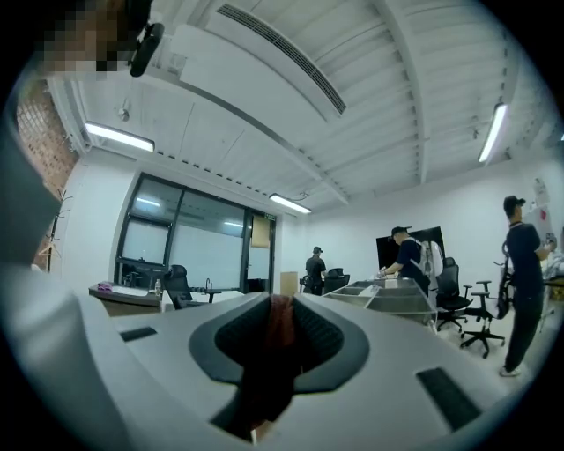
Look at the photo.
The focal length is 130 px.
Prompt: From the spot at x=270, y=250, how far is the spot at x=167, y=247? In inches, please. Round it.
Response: 97 in

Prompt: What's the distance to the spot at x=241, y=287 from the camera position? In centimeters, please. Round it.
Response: 293 cm

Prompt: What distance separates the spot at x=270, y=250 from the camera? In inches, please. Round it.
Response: 145 in

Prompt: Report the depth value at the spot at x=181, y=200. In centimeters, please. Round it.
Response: 241 cm

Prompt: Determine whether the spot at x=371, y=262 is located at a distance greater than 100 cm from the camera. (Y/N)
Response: Y

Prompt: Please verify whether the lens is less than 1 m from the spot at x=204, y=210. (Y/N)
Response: N

